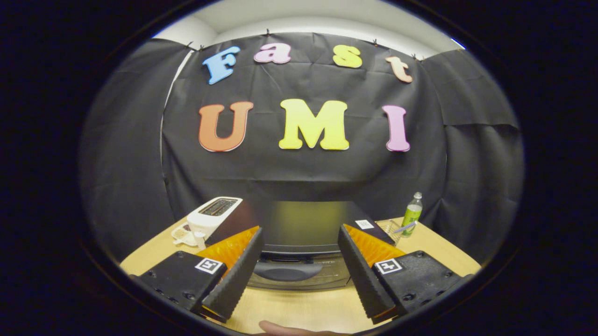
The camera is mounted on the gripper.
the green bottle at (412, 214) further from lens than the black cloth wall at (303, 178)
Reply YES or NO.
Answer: NO
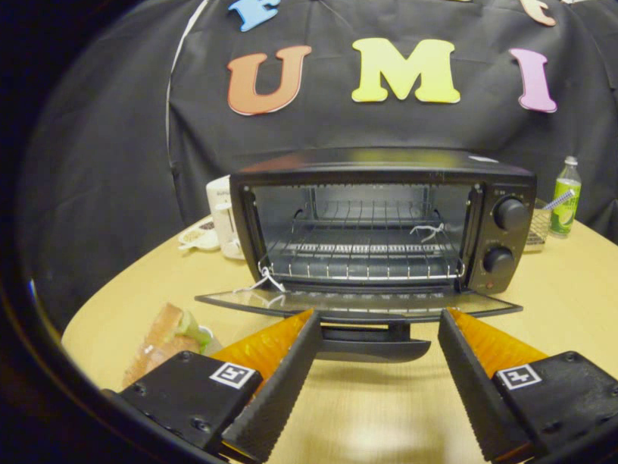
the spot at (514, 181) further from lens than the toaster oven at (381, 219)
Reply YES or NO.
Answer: NO
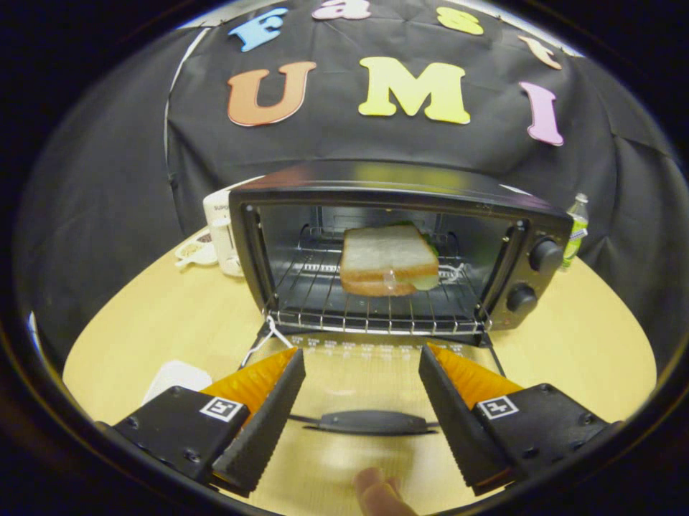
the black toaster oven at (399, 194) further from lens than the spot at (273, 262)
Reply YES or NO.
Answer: NO
